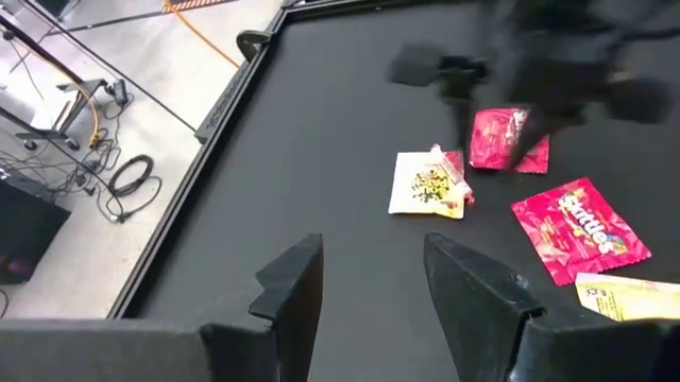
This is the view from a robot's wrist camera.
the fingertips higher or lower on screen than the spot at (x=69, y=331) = higher
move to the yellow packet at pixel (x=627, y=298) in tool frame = 0.204 metres to the right / 0.106 metres down / 0.119 metres forward
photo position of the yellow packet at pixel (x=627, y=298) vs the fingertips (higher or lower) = lower
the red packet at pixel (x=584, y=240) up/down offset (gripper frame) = 0.081 metres down
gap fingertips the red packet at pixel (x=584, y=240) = 0.269 metres
